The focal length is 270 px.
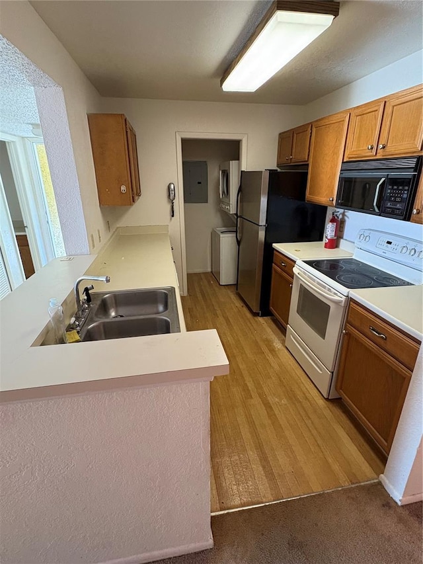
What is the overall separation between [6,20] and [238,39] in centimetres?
123

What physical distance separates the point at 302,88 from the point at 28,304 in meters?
2.97

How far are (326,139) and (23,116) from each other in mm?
2807

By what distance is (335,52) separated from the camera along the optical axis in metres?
1.84

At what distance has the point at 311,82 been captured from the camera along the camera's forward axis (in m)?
2.46

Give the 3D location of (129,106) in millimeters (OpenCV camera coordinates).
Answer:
(-913, -1951, 3021)

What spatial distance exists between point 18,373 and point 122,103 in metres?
3.17

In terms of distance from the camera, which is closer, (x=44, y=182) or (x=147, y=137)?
(x=147, y=137)

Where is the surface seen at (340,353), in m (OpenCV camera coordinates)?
(0.89, 0.49, 1.88)

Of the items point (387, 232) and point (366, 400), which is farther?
point (387, 232)

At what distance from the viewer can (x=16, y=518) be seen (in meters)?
0.94

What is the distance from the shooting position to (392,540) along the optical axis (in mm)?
1234

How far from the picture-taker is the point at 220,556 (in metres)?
1.18

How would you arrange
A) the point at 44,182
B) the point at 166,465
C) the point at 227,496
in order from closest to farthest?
the point at 166,465
the point at 227,496
the point at 44,182

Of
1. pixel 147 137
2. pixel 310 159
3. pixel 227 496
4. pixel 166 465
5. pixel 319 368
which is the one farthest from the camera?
pixel 147 137

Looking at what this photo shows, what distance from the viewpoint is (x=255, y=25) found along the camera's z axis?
59.6 inches

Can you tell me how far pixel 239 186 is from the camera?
3.46 meters

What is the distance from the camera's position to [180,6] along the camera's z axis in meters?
1.34

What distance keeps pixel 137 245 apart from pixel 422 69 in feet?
8.79

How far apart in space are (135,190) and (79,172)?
881 mm

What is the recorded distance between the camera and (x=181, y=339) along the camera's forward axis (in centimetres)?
92

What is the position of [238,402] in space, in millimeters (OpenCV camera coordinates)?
(199, 895, 2025)

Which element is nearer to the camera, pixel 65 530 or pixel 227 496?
pixel 65 530
